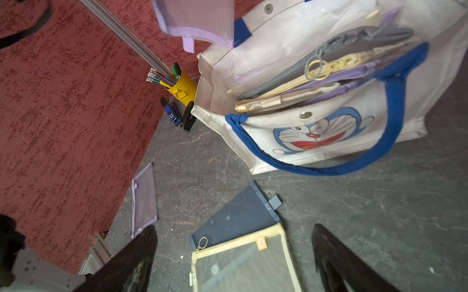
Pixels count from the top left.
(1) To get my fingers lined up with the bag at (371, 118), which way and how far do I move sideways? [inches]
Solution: To be in line with the bag at (371, 118), the fingertips should slide 7.2 in to the right.
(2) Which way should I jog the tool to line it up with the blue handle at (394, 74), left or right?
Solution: Relative to the end effector, the blue handle at (394, 74) falls on the right.
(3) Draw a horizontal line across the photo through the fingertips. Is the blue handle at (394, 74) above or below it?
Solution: The blue handle at (394, 74) appears above the fingertips in the photo.
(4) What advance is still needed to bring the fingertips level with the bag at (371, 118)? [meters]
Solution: Along the gripper's pointing direction, the bag at (371, 118) lies ahead of the fingertips by 0.145 m.
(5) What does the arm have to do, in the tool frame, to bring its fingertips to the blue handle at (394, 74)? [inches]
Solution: In the end effector's own frame, reaching the blue handle at (394, 74) takes a move of 5.2 in to the right, 2.9 in up and 3.2 in forward.
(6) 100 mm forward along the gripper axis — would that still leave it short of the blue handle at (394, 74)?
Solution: No
